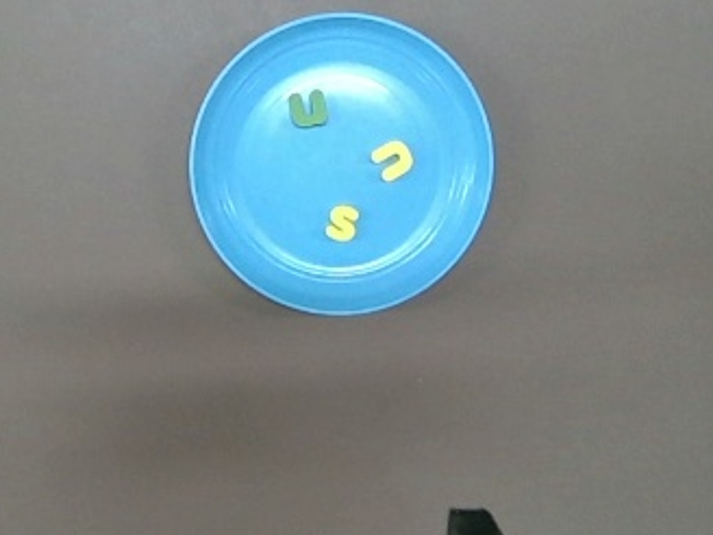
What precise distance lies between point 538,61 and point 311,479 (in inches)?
12.98

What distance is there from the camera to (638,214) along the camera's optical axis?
0.602 metres

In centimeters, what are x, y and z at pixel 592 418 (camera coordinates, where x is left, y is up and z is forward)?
(-16.5, -10.6, 62.8)

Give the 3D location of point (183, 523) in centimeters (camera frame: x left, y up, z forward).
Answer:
(12.6, -18.4, 61.0)

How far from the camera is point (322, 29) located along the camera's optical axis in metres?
0.539

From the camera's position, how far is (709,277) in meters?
0.617

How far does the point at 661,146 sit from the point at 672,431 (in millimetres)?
204

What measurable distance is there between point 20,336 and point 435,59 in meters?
0.339

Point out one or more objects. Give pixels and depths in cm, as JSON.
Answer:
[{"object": "blue plate", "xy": [248, 222], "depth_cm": 56.5}]

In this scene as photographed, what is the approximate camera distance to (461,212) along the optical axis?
570 mm

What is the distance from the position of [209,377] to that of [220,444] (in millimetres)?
50

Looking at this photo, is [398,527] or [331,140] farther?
[398,527]

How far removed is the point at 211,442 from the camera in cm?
60.1

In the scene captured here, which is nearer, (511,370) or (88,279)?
(88,279)

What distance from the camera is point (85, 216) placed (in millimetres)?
559

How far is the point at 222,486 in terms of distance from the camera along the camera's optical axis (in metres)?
0.608

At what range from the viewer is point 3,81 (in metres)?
0.535
